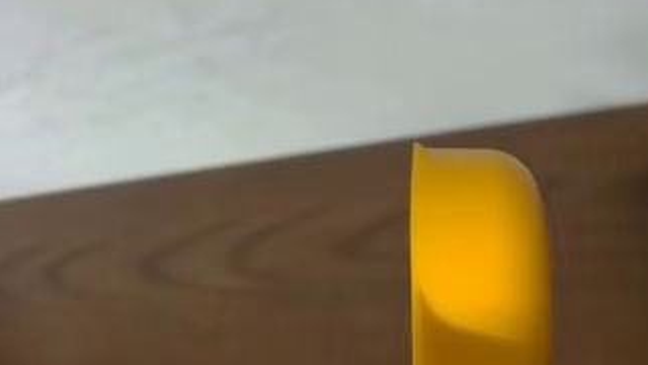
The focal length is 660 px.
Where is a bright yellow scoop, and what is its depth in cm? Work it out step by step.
Position in the image: (480, 236)
Opposite edges: (412, 299), (549, 299)
Apparent span = 549 - 412 = 137 px
True span ≈ 2.3 cm
Distance from the camera = focal length · true span / apparent span = 660 · 2.3 / 137 = 11.1 cm
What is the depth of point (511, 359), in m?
0.104
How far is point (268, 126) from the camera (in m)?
0.571
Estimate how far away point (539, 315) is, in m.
0.106
